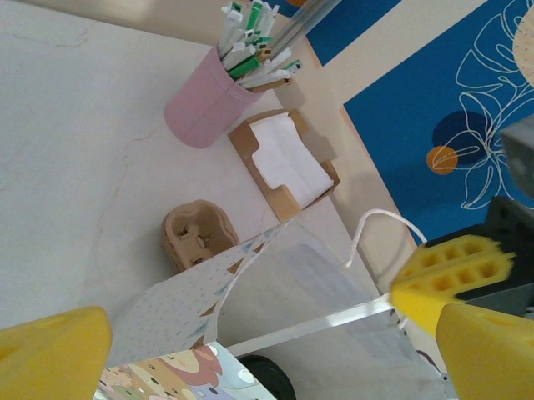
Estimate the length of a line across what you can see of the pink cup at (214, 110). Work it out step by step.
Physical size ≈ 9.5 cm
Edge pixels: (186, 82), (230, 126)
Size in pixels = √((230 − 186)² + (126 − 82)²) = 62 px
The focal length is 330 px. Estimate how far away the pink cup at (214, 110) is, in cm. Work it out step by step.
Distance = focal length × physical size / size in pixels = 330 × 9.5 / 62 = 50.6 cm
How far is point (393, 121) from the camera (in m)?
0.742
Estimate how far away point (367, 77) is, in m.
0.761
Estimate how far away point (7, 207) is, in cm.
34.9
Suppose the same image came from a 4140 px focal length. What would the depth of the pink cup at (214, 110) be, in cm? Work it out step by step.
Distance = focal length × physical size / size in pixels = 4140 × 9.5 / 62 = 634.4 cm
